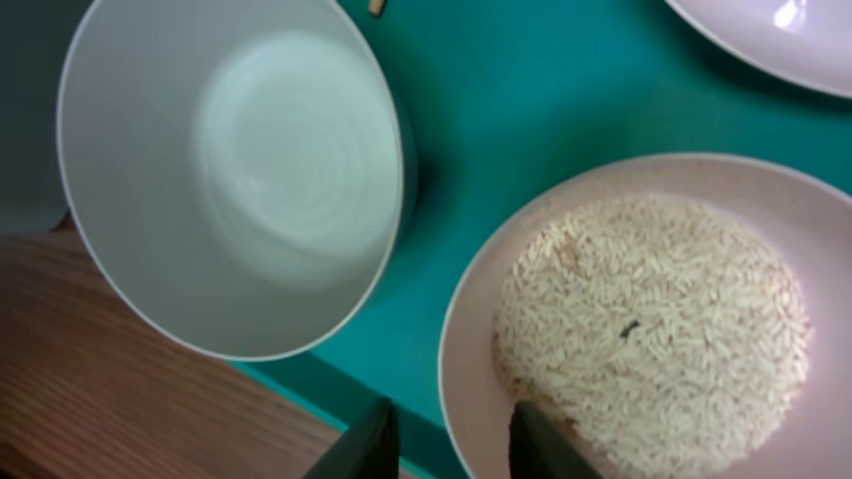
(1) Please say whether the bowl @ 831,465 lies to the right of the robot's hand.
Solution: Yes.
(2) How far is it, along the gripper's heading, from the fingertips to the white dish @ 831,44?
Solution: Looks like 63 mm.
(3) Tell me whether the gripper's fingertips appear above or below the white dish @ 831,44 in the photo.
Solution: The gripper's fingertips appear below the white dish @ 831,44 in the photo.
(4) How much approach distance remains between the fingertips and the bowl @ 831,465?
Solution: Estimated 16 mm.
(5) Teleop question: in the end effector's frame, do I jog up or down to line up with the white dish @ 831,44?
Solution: Move up.
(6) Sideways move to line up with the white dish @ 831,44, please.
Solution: Best guess: 100 mm right.
